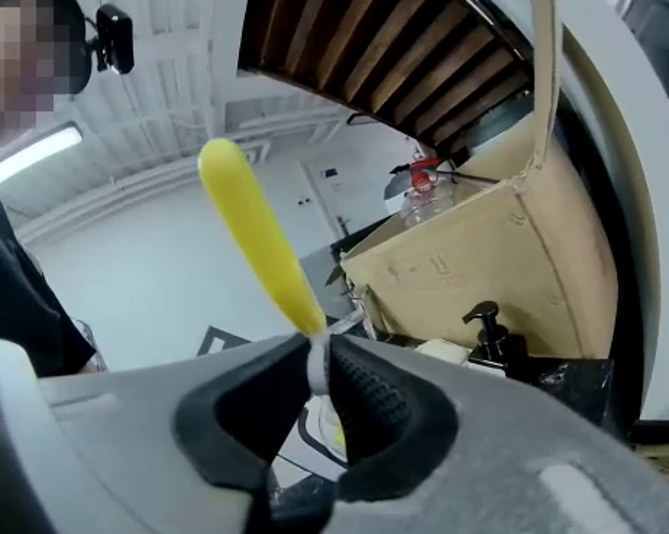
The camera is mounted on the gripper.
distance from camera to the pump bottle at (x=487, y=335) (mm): 278
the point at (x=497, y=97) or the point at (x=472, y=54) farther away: point at (x=497, y=97)
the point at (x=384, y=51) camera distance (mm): 1049
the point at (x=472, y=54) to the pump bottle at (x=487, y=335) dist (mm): 1847
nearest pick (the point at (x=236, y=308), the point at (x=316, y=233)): point at (x=236, y=308)
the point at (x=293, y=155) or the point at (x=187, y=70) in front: point at (x=187, y=70)
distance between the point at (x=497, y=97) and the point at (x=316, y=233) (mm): 2418
